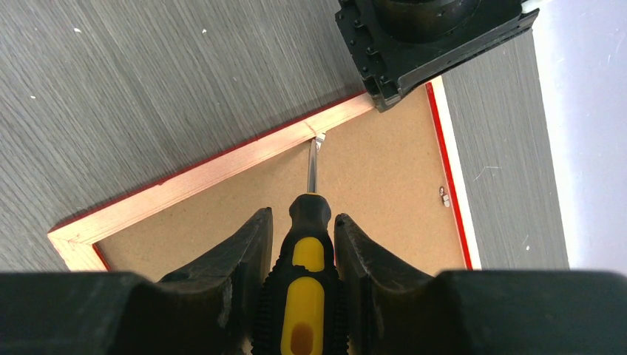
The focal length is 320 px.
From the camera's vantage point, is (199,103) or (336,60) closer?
(199,103)

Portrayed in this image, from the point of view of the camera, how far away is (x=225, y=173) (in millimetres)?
221

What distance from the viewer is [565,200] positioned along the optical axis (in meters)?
0.52

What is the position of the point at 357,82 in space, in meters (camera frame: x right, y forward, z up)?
(0.043, 0.285, 0.088)

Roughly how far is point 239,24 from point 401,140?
0.18 meters

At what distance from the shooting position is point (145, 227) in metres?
0.20

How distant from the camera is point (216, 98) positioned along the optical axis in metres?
0.23

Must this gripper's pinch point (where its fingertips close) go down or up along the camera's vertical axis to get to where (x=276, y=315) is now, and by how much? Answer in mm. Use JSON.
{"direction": "down", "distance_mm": 24}

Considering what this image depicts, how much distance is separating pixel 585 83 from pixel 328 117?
40.9 centimetres

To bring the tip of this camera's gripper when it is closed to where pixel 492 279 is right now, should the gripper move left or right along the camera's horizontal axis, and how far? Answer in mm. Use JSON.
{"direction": "right", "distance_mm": 22}

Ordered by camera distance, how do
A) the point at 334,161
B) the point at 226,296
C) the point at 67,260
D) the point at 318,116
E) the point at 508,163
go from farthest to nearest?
the point at 508,163 → the point at 334,161 → the point at 318,116 → the point at 67,260 → the point at 226,296

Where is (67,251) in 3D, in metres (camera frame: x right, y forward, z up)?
(-0.139, 0.182, -0.040)

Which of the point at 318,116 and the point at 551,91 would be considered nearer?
the point at 318,116

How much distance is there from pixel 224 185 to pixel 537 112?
0.45 metres

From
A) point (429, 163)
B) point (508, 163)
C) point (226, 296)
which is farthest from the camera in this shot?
point (508, 163)

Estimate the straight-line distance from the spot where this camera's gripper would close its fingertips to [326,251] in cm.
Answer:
3.2

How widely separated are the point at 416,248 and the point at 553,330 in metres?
0.32

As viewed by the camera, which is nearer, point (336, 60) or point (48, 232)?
point (48, 232)

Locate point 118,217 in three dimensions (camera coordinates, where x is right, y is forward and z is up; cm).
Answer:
(-11.5, 19.2, -2.1)

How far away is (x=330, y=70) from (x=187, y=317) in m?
0.25

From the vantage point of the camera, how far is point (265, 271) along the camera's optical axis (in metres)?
0.13

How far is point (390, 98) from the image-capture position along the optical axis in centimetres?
18.7

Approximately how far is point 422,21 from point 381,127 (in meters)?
0.14

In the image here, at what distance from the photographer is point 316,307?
100 mm

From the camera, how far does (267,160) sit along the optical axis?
0.796 ft

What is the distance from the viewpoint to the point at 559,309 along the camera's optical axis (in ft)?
0.10

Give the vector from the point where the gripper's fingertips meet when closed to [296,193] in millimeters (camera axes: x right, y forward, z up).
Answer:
(-8, 108, 8)
